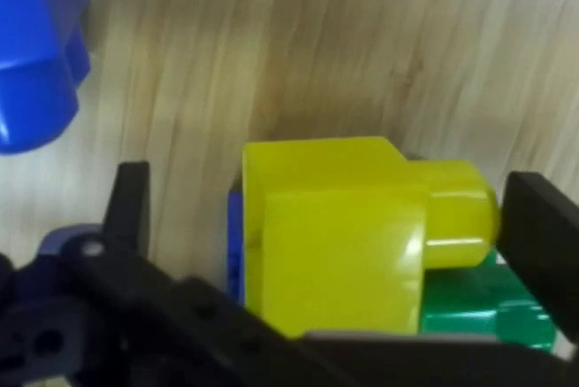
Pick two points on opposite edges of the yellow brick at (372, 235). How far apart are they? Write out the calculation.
Real span ≈ 5.7 cm
Edge pixels: (243, 238), (495, 233)
Apparent span = sqrt((495 - 243)^2 + (238 - 233)^2) = 252 px
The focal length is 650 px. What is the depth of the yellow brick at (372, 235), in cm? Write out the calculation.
Distance from the camera = focal length * real span / apparent span = 650 * 5.7 / 252 = 14.7 cm
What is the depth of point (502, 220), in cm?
15.9
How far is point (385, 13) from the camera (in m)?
0.19
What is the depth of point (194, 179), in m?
0.20
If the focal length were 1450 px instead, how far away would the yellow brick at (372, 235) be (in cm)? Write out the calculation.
Distance from the camera = focal length * real span / apparent span = 1450 * 5.7 / 252 = 32.8 cm
